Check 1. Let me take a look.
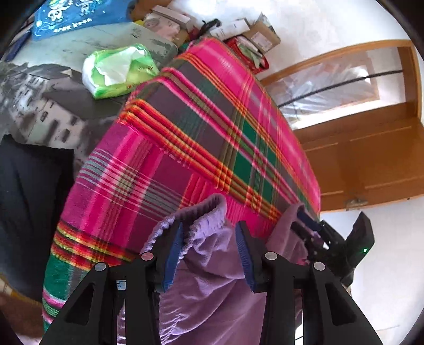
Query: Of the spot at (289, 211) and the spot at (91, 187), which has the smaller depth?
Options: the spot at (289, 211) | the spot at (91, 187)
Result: the spot at (91, 187)
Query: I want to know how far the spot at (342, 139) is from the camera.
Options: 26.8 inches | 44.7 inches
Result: 44.7 inches
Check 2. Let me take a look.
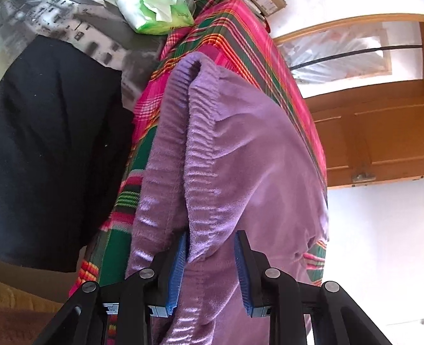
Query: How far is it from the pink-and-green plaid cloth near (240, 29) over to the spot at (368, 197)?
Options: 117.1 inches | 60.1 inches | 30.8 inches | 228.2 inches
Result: 60.1 inches
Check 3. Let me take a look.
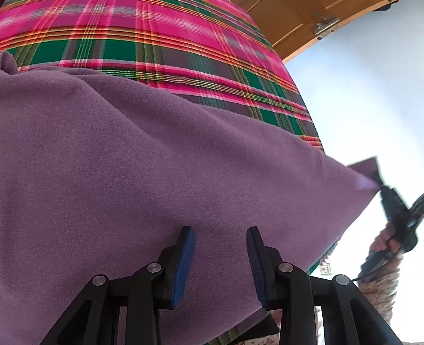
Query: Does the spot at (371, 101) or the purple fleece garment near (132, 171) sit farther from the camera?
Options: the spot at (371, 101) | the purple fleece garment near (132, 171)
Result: the spot at (371, 101)
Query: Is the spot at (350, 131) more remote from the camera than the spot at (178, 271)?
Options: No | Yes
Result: Yes
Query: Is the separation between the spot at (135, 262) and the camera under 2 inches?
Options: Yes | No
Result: No
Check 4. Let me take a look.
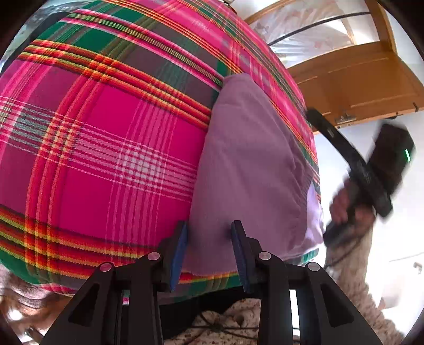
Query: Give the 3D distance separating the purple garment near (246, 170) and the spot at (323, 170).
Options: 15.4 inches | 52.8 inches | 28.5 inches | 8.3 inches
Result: 52.8 inches
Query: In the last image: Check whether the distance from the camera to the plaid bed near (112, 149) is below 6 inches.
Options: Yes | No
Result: Yes
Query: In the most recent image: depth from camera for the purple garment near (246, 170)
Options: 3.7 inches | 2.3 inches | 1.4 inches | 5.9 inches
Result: 5.9 inches
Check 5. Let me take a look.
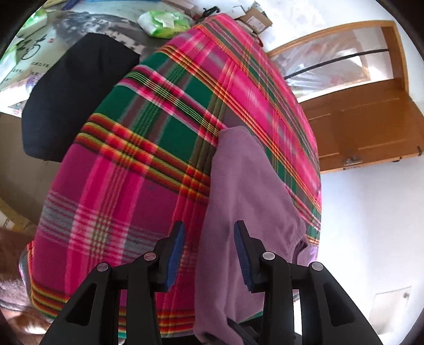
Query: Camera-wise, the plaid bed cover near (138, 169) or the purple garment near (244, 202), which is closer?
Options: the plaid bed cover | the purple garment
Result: the plaid bed cover
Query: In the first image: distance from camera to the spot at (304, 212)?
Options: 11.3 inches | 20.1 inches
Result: 11.3 inches
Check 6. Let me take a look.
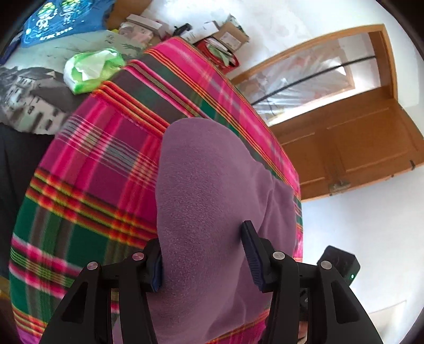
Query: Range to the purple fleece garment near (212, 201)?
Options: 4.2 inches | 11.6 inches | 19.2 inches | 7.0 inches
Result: 4.2 inches
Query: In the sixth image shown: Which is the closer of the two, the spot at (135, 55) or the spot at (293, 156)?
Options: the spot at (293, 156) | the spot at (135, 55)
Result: the spot at (135, 55)
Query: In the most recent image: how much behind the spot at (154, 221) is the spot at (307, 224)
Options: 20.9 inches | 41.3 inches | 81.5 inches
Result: 41.3 inches
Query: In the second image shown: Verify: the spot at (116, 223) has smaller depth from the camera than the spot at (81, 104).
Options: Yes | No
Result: Yes
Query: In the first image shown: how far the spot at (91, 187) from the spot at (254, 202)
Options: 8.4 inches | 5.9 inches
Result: 8.4 inches
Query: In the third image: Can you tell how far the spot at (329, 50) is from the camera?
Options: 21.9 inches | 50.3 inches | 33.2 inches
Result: 33.2 inches
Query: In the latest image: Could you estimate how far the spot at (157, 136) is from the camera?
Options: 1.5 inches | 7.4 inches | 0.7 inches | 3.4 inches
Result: 7.4 inches
